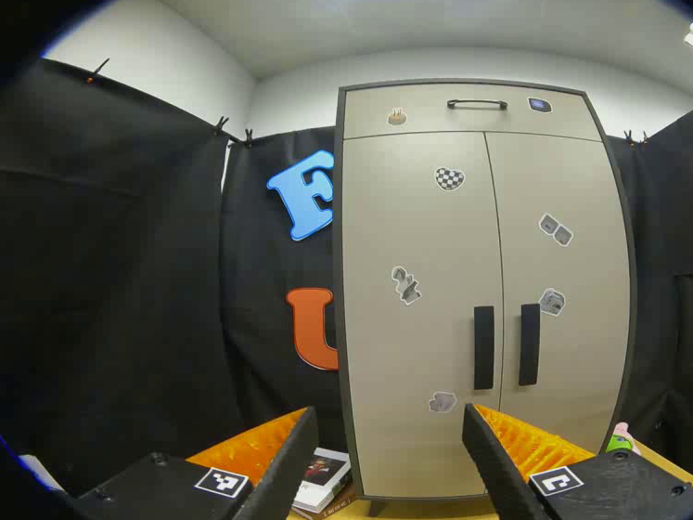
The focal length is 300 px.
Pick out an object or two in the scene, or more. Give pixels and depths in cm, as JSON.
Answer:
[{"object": "tall beige double-door shoe cabinet", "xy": [479, 296], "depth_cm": 40.4}, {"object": "handle", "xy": [476, 102], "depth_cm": 44.1}]

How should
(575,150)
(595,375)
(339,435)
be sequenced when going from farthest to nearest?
(339,435) → (575,150) → (595,375)

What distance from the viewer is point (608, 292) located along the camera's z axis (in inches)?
14.02

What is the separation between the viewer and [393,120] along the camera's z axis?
470 mm

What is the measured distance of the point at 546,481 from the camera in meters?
0.048

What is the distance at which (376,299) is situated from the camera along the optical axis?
1.435 feet

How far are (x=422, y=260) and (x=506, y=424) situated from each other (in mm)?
342

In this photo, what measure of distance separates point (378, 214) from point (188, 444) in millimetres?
922

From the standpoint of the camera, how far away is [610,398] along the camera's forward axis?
12.53 inches

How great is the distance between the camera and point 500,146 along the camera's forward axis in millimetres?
423

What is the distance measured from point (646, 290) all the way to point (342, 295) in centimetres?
88.7

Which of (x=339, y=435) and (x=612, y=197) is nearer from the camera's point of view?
(x=612, y=197)

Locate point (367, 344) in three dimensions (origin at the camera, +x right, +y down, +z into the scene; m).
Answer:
(0.030, 0.144, 0.433)

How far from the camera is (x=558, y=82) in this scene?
1137 mm

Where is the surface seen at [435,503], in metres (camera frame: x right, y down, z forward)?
(0.159, 0.585, 0.403)

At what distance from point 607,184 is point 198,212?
3.515 ft

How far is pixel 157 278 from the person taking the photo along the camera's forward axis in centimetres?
71.8

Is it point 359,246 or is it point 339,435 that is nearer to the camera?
point 359,246
